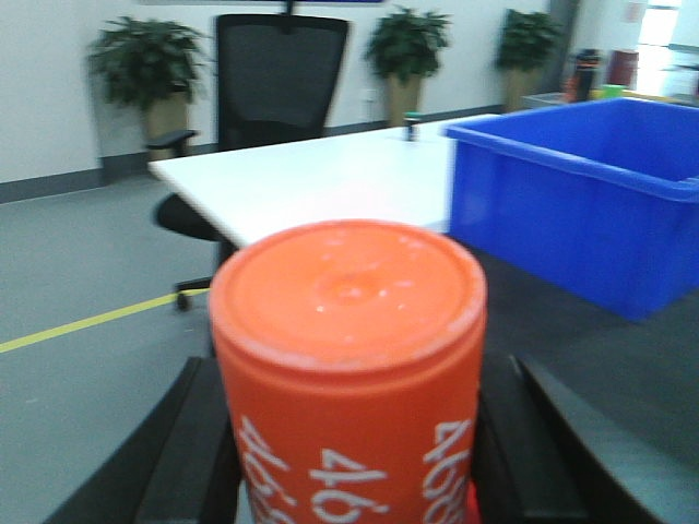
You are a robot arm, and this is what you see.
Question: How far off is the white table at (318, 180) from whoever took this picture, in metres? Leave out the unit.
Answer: 1.440

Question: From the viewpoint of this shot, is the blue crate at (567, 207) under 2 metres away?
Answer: yes

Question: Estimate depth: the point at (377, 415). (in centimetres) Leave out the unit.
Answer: 7.4

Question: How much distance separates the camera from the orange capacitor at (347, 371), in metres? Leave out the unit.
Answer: 0.071

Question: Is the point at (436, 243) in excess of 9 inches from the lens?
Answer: no

